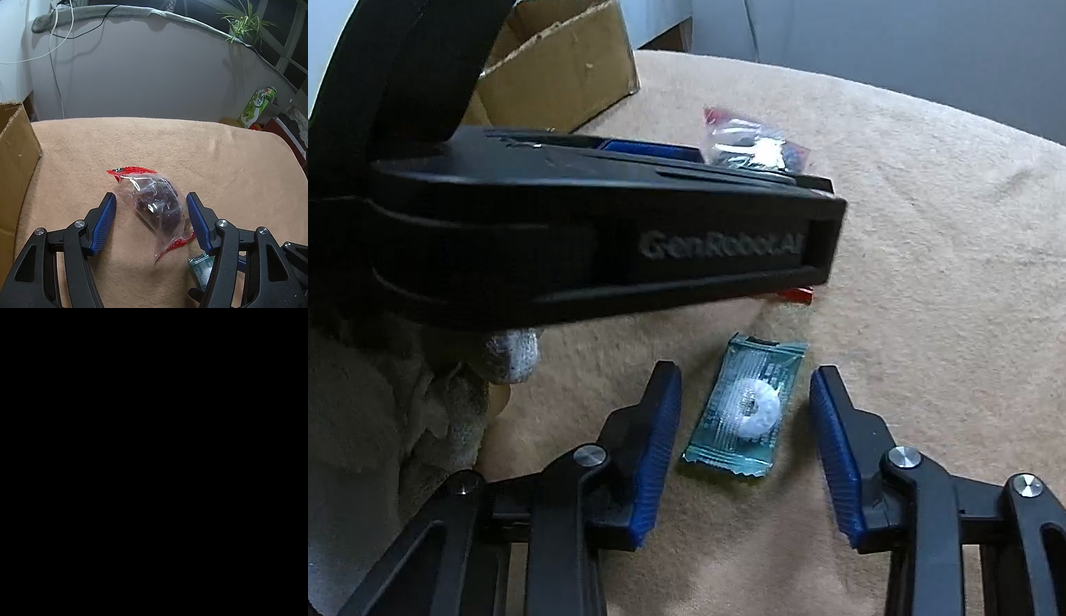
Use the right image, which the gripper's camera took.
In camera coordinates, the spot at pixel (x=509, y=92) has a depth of 17.9 cm.
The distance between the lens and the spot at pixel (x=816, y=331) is 13.6 cm.
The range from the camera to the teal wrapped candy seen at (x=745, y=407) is 12.2 cm.
